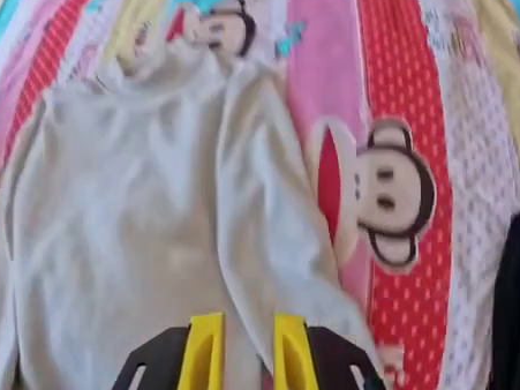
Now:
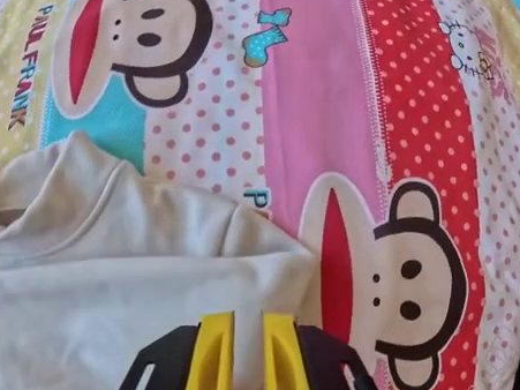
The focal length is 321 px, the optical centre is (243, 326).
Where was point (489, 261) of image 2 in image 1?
[458, 174]
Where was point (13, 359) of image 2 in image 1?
[117, 224]
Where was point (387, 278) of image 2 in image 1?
[366, 180]
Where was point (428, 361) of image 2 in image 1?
[405, 243]
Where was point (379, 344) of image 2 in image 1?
[360, 223]
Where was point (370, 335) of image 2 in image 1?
[353, 217]
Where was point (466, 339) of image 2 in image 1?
[440, 231]
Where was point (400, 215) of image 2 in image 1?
[377, 141]
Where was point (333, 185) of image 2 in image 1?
[328, 124]
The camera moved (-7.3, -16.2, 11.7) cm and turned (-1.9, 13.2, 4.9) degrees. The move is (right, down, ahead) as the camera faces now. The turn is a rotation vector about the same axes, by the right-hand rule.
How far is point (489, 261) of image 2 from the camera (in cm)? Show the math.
In image 1: (458, 174)
Lens distortion: too large to triangulate
Depth ≈ 26.6 cm
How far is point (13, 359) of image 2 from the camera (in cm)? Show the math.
In image 1: (117, 224)
Lens distortion: too large to triangulate
Depth ≈ 23.8 cm
